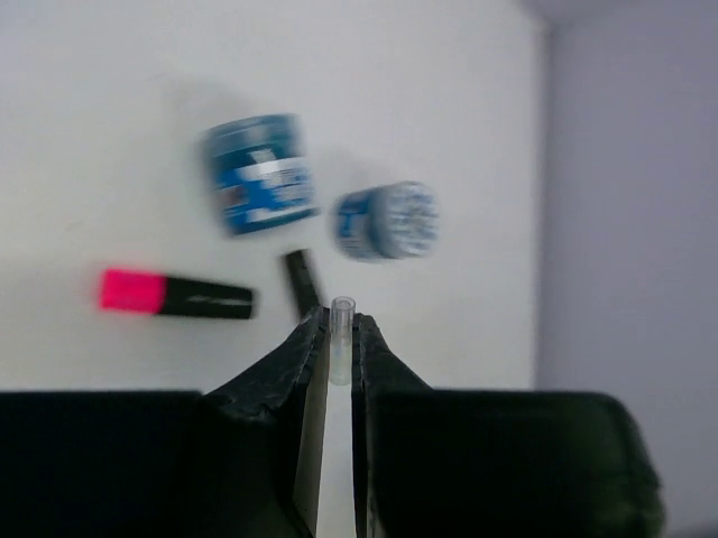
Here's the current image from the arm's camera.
From this vantage point, how far off is point (x=689, y=341)?
[A] 56 cm
[B] 30 cm
A
What depth would a depth sensor at the camera report for point (x=226, y=194)?
[A] 28 cm
[B] 15 cm
A
the camera and point (x=304, y=29) less than 20 cm apart?
[A] No
[B] Yes
A
Looking at this photo, is point (x=178, y=258) or point (x=403, y=383) farther from where the picture was taken?
[A] point (x=403, y=383)
[B] point (x=178, y=258)
B
dist point (x=178, y=258) to point (x=89, y=111)?
[A] 22 cm
[B] 47 cm
[C] 10 cm
C
In this image, is point (x=634, y=146) over 34 cm away from the camera?
[A] Yes
[B] No
A
